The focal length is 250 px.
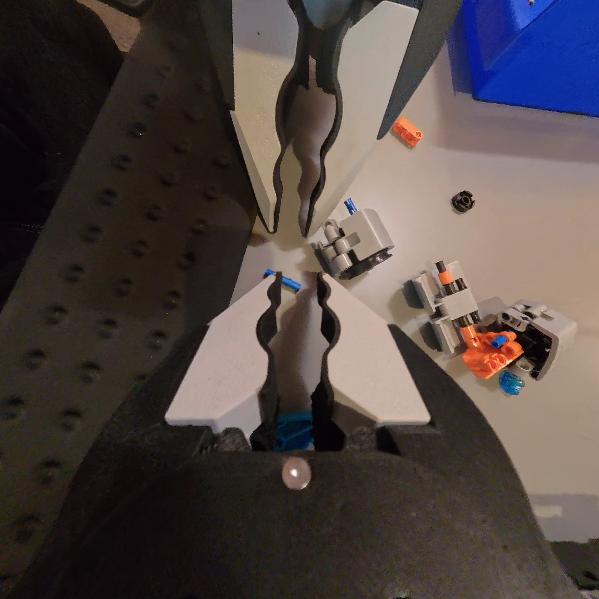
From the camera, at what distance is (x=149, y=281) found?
130 mm

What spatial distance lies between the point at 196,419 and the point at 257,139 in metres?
0.119

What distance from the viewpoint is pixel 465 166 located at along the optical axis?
20.4 centimetres

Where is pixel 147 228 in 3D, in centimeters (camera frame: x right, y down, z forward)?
(-8.1, -3.8, 13.4)

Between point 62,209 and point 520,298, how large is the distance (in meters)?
0.302

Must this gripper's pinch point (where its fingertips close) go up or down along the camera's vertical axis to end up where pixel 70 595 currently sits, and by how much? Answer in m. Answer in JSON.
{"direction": "down", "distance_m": 0.057}

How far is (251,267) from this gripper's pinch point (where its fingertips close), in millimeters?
33

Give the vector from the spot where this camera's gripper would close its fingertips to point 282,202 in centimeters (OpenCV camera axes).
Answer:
(-1.2, -5.1, 1.9)

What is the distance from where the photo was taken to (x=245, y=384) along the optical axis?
7.1 cm

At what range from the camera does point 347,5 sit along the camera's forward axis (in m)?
0.109

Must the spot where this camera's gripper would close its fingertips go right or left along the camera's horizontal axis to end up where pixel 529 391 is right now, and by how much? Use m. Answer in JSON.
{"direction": "right", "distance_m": 0.166}

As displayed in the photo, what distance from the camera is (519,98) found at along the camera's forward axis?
8.46 inches

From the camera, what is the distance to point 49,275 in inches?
4.83

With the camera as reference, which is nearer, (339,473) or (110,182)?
(339,473)

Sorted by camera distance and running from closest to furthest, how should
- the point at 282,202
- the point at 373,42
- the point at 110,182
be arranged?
the point at 373,42, the point at 110,182, the point at 282,202

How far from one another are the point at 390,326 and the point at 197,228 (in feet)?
0.370

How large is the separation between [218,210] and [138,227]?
4.2 centimetres

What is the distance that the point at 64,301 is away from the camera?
4.80 inches

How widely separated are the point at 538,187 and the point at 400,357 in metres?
0.244

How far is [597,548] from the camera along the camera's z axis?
15.6cm

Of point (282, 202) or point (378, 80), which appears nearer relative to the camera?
point (378, 80)

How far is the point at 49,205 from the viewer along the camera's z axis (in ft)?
0.469

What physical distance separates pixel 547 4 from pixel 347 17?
311 mm

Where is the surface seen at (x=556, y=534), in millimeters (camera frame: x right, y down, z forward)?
(172, 157, 168)

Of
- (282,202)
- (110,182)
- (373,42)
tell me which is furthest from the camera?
(282,202)

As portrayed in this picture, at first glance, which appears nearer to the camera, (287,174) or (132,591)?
(132,591)

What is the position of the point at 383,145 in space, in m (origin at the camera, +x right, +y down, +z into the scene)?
(0.065, -0.119, 0.193)
